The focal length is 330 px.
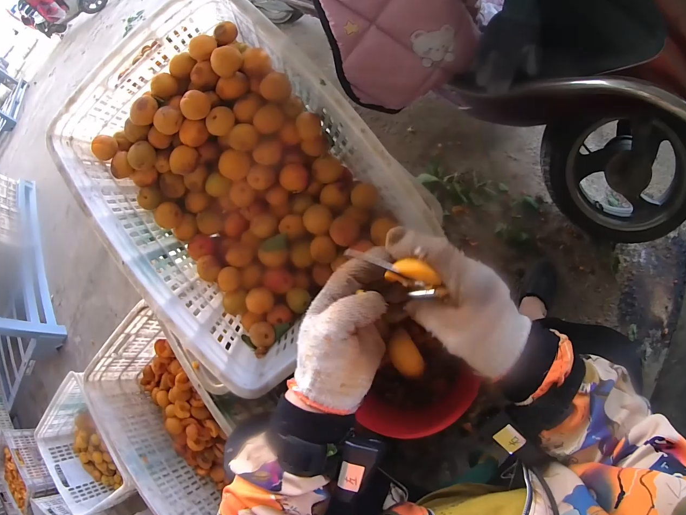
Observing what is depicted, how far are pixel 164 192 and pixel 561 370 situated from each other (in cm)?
62.0

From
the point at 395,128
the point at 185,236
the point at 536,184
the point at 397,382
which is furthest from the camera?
the point at 395,128

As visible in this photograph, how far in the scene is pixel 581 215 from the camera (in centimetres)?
68.1

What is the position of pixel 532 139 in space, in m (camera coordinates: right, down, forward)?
(0.545, -0.338, 0.792)

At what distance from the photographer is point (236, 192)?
1.731 ft

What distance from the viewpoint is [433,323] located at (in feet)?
0.83

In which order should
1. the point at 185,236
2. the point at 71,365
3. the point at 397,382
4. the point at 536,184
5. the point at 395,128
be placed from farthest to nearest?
1. the point at 71,365
2. the point at 395,128
3. the point at 536,184
4. the point at 397,382
5. the point at 185,236

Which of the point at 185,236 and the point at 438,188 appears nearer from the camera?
the point at 185,236

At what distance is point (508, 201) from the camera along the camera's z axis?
29.59 inches

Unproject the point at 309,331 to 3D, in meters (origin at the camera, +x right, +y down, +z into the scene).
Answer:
(-0.027, 0.060, 0.260)

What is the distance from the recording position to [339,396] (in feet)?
0.85

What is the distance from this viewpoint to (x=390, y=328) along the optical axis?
32.2 centimetres

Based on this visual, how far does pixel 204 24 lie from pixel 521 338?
2.034 feet

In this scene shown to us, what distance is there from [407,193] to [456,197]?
472mm

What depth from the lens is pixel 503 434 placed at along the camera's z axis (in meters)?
0.25

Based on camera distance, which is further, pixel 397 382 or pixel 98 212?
pixel 397 382

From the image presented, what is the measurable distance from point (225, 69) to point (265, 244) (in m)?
0.30

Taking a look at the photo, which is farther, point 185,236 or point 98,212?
point 185,236

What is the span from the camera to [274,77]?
0.43 m

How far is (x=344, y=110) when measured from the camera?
1.218 ft

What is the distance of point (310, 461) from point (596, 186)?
99.4 centimetres

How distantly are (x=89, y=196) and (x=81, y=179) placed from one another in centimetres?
3.5

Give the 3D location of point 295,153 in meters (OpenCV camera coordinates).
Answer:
(-0.080, -0.178, 0.539)
